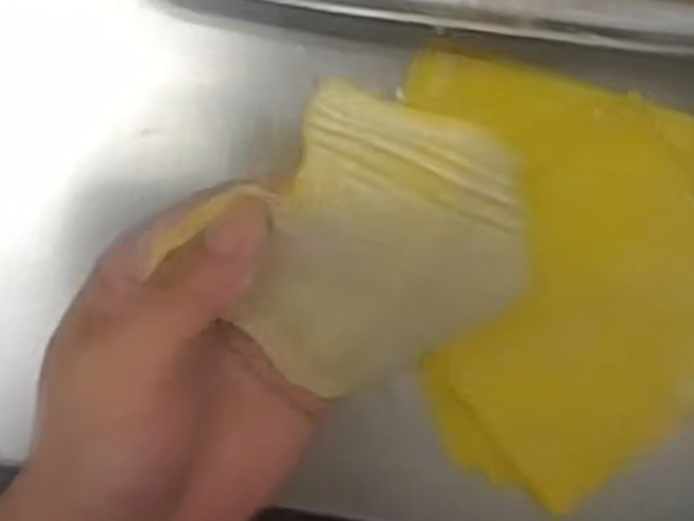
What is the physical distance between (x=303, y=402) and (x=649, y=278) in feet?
0.408

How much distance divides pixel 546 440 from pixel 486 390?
0.027 metres

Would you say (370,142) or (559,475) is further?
(559,475)

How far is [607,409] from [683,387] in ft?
0.086

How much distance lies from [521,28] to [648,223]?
0.097m

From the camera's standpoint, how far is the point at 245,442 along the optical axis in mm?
322

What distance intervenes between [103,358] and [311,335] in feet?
0.188

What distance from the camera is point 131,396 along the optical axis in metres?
0.271

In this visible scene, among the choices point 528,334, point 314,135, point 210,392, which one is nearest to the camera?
point 314,135

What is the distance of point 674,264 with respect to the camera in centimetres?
36.6

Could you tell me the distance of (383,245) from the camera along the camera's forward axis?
10.20 inches

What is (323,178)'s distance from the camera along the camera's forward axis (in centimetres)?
24.5

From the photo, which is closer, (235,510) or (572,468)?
(235,510)

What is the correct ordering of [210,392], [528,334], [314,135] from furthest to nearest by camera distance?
1. [528,334]
2. [210,392]
3. [314,135]

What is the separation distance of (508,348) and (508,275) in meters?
0.060

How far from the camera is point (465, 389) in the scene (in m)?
0.360

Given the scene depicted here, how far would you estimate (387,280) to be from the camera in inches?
10.76

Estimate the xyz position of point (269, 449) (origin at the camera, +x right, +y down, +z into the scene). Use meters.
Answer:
(-0.023, 0.056, 0.329)

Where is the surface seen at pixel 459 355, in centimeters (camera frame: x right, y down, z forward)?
(3.6, 3.0, 35.8)

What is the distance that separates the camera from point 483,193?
26.6 centimetres

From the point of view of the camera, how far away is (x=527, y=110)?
1.156ft

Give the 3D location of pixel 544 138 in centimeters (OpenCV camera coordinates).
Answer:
(6.2, -3.8, 35.4)

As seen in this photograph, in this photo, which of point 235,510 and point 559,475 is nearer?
point 235,510
